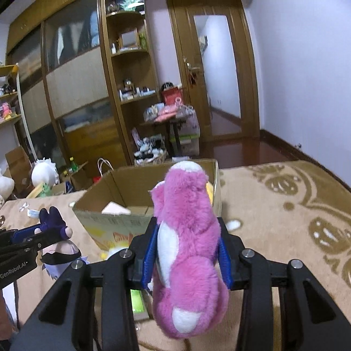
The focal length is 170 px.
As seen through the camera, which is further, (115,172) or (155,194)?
(115,172)

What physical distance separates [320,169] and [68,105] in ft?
5.757

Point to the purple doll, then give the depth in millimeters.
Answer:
(52,219), 165 millimeters

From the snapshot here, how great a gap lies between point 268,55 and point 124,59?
146.3 centimetres

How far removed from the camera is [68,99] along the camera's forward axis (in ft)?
3.780

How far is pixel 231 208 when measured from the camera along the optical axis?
0.325 meters

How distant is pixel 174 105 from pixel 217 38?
4.008 ft

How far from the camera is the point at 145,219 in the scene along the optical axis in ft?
0.660

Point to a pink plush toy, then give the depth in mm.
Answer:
(187,243), 84 mm

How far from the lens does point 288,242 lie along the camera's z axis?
0.215m

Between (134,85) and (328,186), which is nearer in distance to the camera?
(328,186)

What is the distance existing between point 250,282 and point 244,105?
2099 mm

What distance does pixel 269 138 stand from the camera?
1.770m

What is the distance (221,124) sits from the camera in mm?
1957

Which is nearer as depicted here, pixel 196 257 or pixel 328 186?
pixel 196 257

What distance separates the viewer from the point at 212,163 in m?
0.293

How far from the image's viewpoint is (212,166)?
295 mm

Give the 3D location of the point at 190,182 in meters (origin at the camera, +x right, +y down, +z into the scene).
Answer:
(0.009, 0.004, 0.095)

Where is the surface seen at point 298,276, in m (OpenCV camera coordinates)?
(0.054, 0.046, 0.049)
